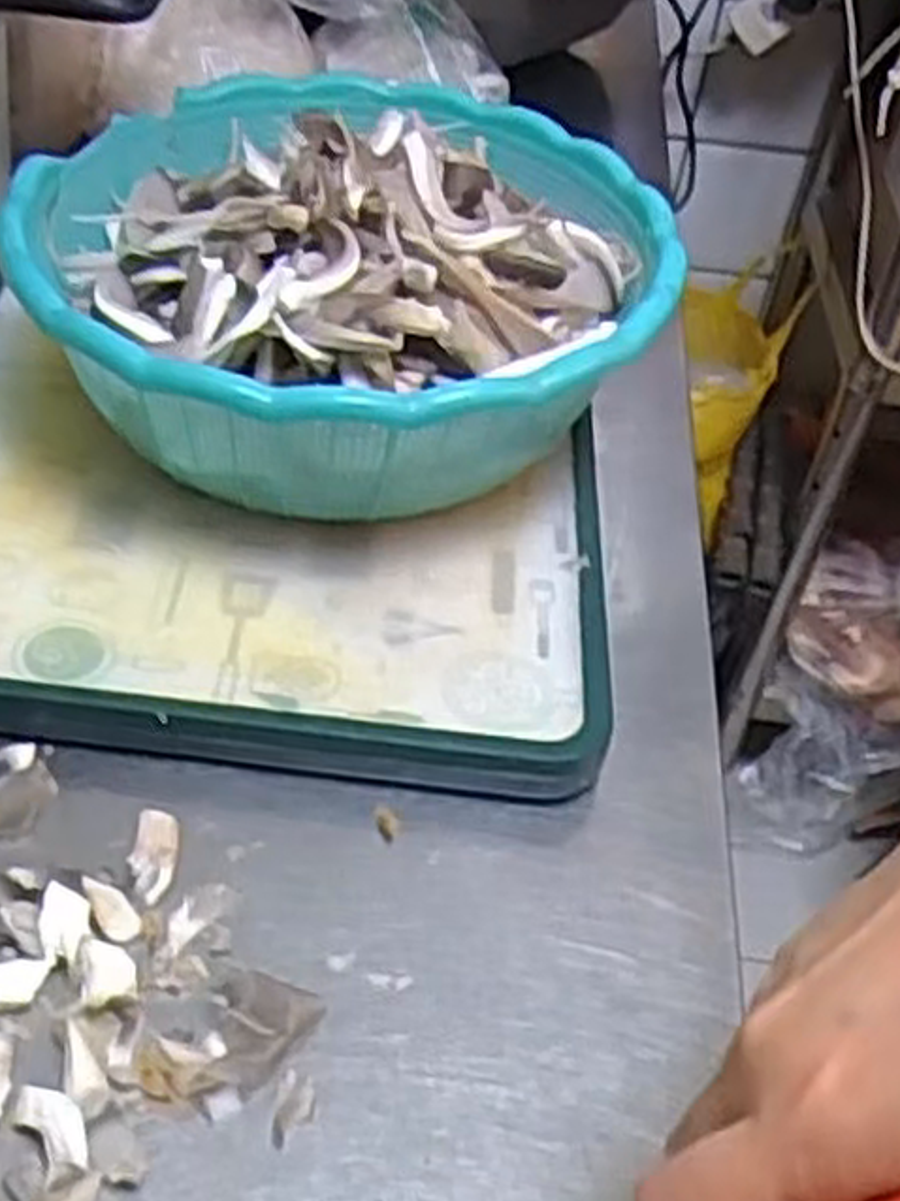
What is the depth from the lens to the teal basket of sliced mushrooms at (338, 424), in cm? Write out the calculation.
Edge pixels: (3, 283), (686, 283)
Physical span parallel to the image plane ≈ 33.8 cm
Span in pixels = 686 - 3 = 683 px
Focal length ≈ 1380 px
Distance from the camera = focal length * physical span / span in pixels = 1380 * 33.8 / 683 = 68.3 cm
